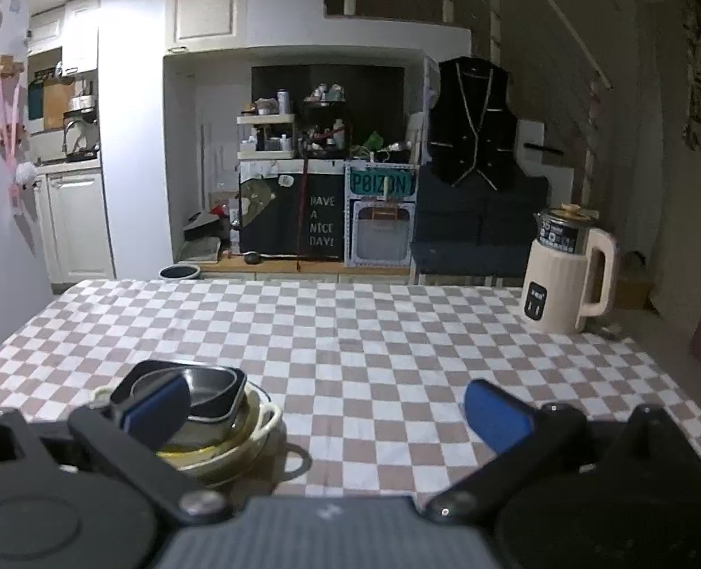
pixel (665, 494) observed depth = 0.046 meters
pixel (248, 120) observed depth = 2.178 meters
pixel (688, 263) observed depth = 2.108 meters
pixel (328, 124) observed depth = 2.280 meters
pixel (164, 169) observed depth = 2.178 meters
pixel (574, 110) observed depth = 1.981 meters
